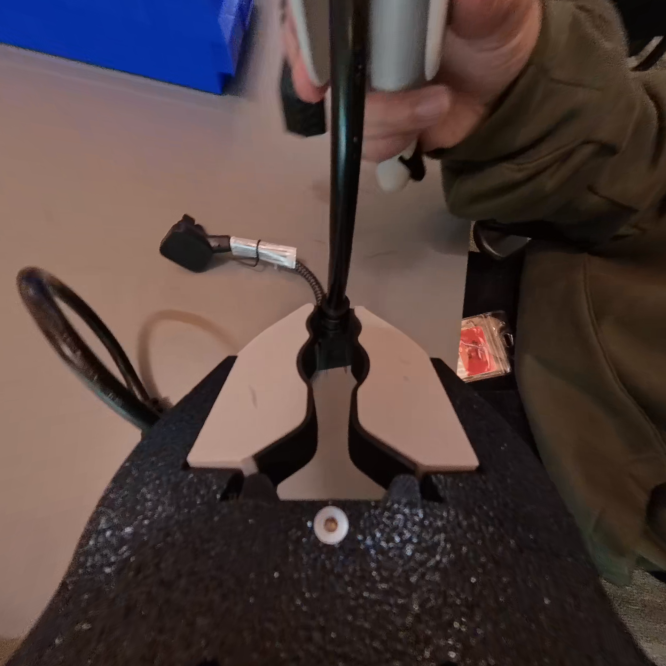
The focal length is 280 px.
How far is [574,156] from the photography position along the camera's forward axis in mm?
190

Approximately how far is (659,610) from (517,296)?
4.560 feet

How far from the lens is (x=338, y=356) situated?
13.7 centimetres

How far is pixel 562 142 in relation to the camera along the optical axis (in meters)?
0.183

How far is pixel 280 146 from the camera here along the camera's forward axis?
294 mm

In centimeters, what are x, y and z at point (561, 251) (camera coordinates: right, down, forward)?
(23.8, -8.4, 29.1)

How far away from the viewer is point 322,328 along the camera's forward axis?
129 millimetres

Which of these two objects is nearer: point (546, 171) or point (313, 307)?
point (313, 307)

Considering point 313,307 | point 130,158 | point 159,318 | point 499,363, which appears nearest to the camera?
point 313,307

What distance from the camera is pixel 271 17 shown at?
33.0 centimetres

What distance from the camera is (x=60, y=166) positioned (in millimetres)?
251

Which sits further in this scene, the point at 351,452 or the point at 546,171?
the point at 546,171

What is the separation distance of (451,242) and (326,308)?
0.238 metres

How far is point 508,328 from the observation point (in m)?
0.327

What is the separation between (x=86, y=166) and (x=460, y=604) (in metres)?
0.374

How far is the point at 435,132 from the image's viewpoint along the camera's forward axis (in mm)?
172

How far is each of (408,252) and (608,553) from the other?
32.1cm

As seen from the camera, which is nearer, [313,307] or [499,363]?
[313,307]

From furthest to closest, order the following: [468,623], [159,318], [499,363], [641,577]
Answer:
1. [641,577]
2. [499,363]
3. [159,318]
4. [468,623]

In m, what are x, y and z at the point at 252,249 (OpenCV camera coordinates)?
(-0.068, -0.070, 0.237)

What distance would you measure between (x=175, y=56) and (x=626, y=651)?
1.367 ft

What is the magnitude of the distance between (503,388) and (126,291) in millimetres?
386

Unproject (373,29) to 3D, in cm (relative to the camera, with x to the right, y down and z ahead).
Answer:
(1.0, -7.4, 6.8)
